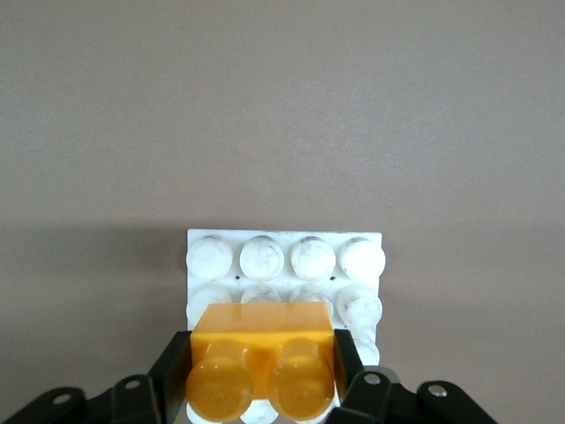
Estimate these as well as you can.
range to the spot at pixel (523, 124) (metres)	0.234
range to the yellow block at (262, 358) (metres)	0.142
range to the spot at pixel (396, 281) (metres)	0.236
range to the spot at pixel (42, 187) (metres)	0.213
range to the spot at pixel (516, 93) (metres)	0.232
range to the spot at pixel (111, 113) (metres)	0.212
